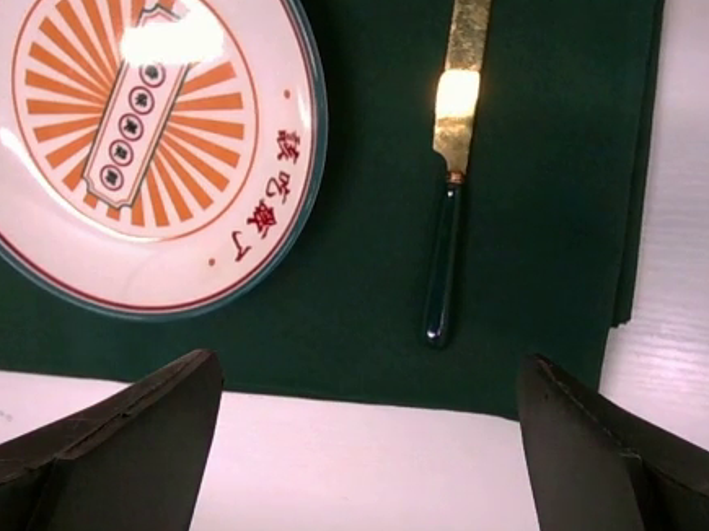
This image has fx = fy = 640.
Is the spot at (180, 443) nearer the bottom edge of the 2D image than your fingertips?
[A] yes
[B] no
A
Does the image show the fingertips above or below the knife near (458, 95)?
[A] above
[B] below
B
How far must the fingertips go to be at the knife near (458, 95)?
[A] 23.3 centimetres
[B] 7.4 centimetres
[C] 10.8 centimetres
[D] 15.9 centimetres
D
